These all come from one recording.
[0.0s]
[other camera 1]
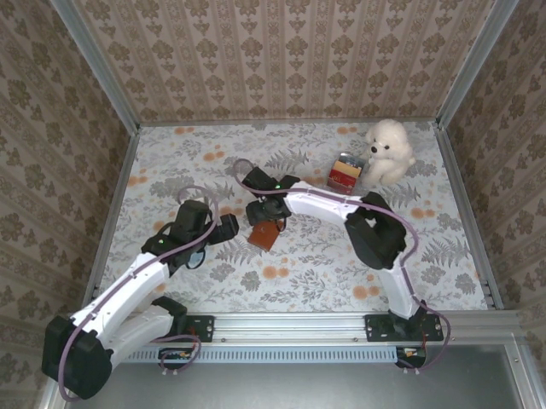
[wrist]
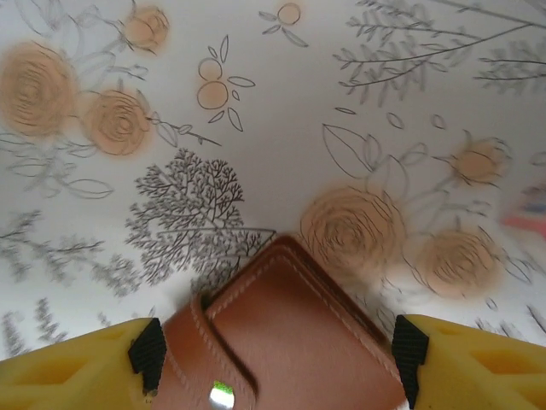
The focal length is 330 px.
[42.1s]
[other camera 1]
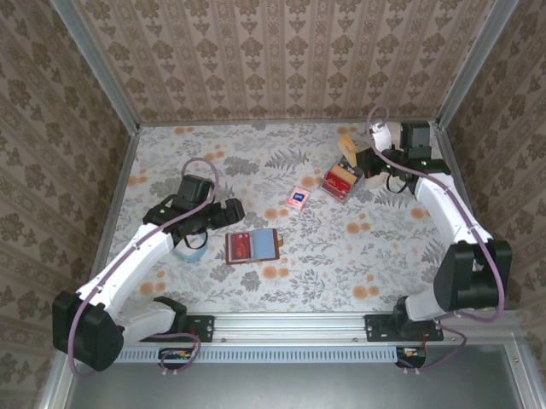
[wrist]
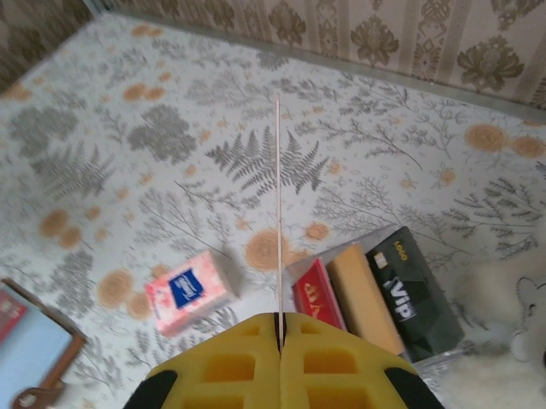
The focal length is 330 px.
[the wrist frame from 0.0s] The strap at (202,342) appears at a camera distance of 4.7 inches.
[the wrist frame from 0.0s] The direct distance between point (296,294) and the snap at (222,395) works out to 1.8 inches.
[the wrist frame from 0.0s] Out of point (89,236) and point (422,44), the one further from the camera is point (89,236).
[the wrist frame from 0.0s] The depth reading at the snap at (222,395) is 4.6 inches.
